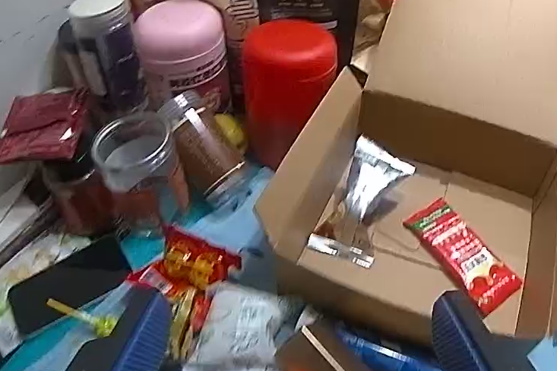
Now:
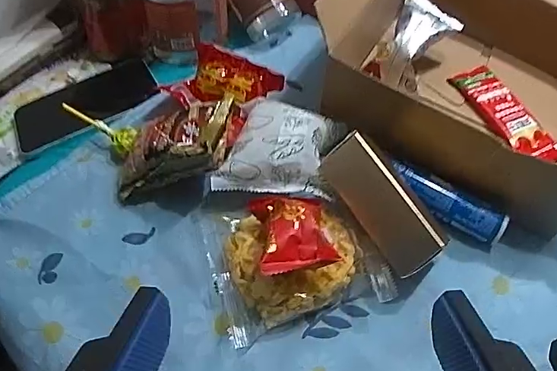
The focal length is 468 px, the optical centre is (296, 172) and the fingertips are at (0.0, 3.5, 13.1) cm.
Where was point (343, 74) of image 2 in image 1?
[289, 267]
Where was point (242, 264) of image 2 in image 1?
out of view
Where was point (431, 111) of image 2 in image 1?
[372, 297]
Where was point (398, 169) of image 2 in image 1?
[349, 343]
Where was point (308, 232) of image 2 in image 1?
out of view
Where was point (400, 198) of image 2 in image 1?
out of view
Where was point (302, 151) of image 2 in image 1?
[258, 343]
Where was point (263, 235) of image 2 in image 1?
out of view
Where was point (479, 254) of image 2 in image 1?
out of view
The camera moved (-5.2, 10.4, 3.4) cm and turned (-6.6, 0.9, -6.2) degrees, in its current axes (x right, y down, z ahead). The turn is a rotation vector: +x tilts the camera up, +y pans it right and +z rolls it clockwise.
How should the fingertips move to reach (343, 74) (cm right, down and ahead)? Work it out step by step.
In image 1: (289, 267)
Lens distortion: small
With the camera's turn undone = (289, 267) rotated by (6.6, -0.9, 6.2) degrees = (275, 210)
Parallax in y = 210 − 74 = 136 px
Pixels from centre = 210 − 172 = 38 px
Depth = (focal length × move down − pixels from centre × move ahead) / parallax = (468 × 10.4 − 38 × 3.4) / 136 = (4867.2 − 129.2) / 136 = 4738 / 136 = 34.8 cm
Right of the camera = (x − centre x) × depth / focal length = (343 − 296) × 34.8 / 468 = 3.5 cm
Down from the camera = (y − centre y) × depth / focal length = (74 − 172) × 34.8 / 468 = -7.3 cm
Offset = (right, down, depth) − fingertips = (3.5, -7.3, 34.8) − (0.0, 3.5, 13.1) = (3.5, -10.8, 21.7) cm
Between the fingers? no
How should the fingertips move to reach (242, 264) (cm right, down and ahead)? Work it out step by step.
In image 1: out of view, so can't triangulate
Estimated depth ≈ 30.3 cm
Right of the camera ≈ -3.6 cm
Down from the camera ≈ 6.1 cm
Offset = (right, down, depth) − fingertips = (-3.6, 6.1, 30.3) − (0.0, 3.5, 13.1) = (-3.6, 2.6, 17.2) cm
Between the fingers? no
